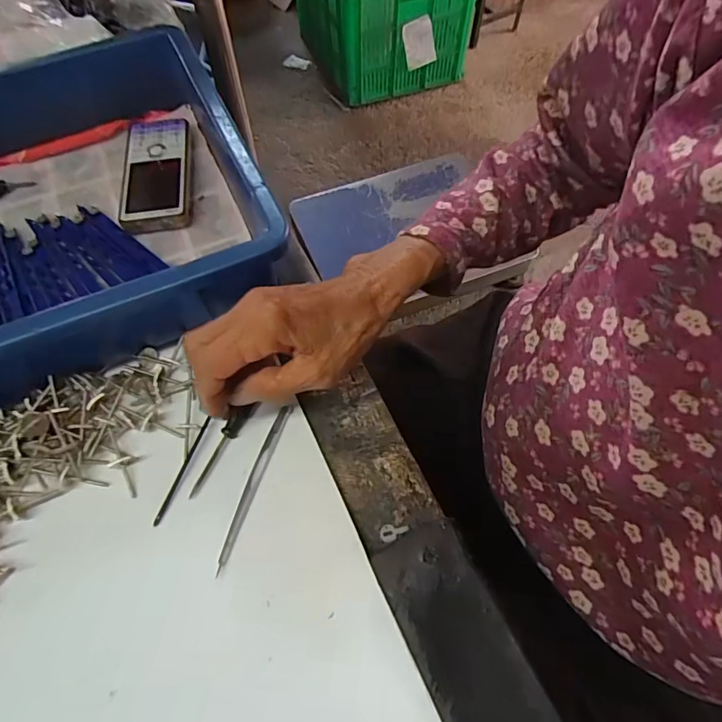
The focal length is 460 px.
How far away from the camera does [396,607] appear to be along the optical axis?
0.248 metres

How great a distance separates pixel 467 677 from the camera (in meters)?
0.230

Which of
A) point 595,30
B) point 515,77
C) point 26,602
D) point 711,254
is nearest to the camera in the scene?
point 711,254

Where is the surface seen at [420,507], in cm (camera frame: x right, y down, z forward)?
(3.6, 9.0, 28.3)

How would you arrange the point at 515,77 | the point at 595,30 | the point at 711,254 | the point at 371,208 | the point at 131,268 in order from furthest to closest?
the point at 515,77, the point at 371,208, the point at 131,268, the point at 595,30, the point at 711,254

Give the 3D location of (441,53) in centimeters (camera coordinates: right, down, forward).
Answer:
(28.9, -110.4, 165.4)

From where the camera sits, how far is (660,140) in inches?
6.66

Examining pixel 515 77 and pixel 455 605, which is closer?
pixel 455 605

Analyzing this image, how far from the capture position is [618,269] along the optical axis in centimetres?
19.3

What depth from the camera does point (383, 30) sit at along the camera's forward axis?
4.983ft

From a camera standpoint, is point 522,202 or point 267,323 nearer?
point 267,323

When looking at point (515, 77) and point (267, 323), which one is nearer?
point (267, 323)

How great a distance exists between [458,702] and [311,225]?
42.46 inches

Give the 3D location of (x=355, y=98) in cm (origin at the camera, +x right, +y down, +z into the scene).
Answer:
(-1.9, -95.9, 168.9)

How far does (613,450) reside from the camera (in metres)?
0.223

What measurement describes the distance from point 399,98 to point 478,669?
186.3 cm

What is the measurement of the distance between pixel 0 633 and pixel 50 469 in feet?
0.296

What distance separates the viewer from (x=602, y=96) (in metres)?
0.225

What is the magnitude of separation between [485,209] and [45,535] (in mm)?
337

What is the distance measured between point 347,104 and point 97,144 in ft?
4.922

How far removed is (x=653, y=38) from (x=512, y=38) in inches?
84.95

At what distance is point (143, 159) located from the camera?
0.411m

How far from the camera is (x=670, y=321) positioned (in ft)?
0.599
